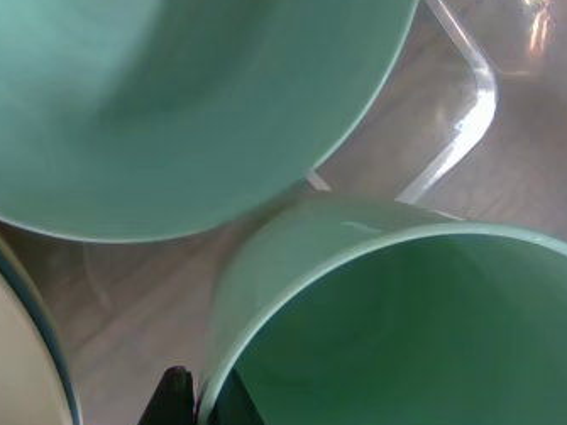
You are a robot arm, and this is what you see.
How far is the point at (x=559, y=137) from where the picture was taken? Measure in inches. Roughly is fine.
9

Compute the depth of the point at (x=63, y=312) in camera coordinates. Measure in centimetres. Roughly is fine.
18

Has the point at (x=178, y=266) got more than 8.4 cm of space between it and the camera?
Yes

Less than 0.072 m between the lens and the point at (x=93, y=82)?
No

